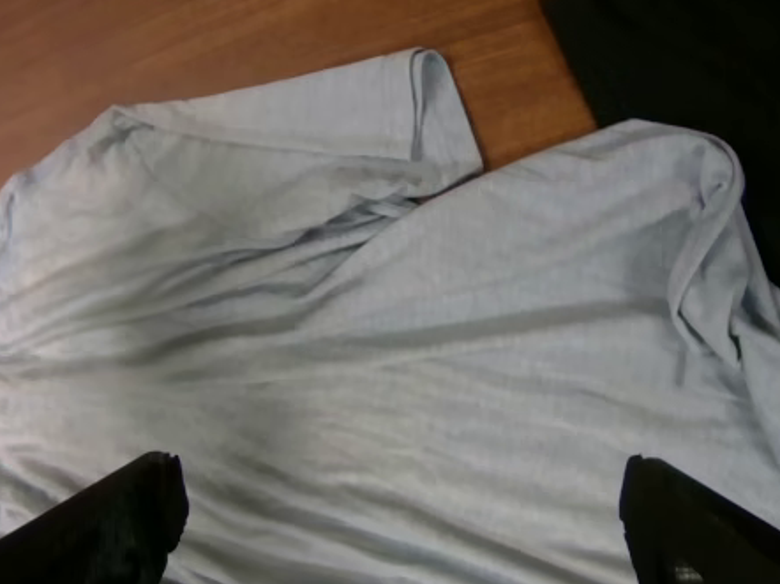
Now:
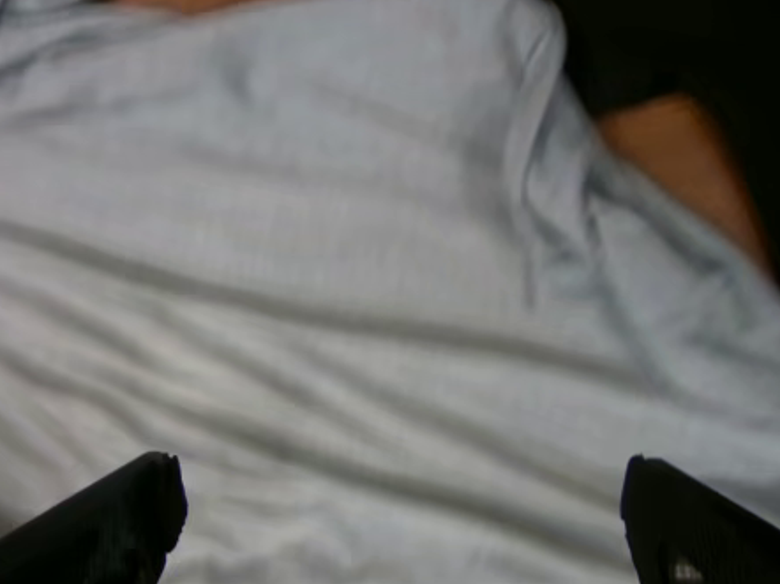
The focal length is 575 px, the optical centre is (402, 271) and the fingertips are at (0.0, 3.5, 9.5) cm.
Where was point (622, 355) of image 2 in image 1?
[749, 445]
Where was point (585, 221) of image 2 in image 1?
[730, 338]
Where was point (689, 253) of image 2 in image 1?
out of view
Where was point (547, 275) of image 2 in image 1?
[694, 365]
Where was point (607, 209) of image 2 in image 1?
[753, 334]
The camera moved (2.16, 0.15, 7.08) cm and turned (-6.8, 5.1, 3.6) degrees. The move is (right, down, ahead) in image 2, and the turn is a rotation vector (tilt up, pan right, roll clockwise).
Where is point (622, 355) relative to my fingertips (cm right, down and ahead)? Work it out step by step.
In image 1: (749, 445)
Lens distortion: too large to triangulate
Depth by eye ≈ 25.5 cm
Right of the camera = (x - centre x) * depth / focal length = (622 - 402) * 25.5 / 575 = 9.8 cm
Down from the camera = (y - centre y) * depth / focal length = (355 - 271) * 25.5 / 575 = 3.7 cm
Offset = (right, down, depth) - fingertips = (9.8, 3.7, 25.5) - (0.0, 3.5, 9.5) = (9.8, 0.2, 16.0) cm
Is that point where the fingertips would close? no
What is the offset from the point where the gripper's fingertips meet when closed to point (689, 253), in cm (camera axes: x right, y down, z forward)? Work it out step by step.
In image 1: out of view, so can't triangulate
Depth by eye ≈ 24.6 cm
Right of the camera = (x - centre x) * depth / focal length = (689 - 402) * 24.6 / 575 = 12.3 cm
Down from the camera = (y - centre y) * depth / focal length = (253 - 271) * 24.6 / 575 = -0.8 cm
Offset = (right, down, depth) - fingertips = (12.3, -0.8, 24.6) - (0.0, 3.5, 9.5) = (12.3, -4.3, 15.1) cm
Is that point where the fingertips would close? no
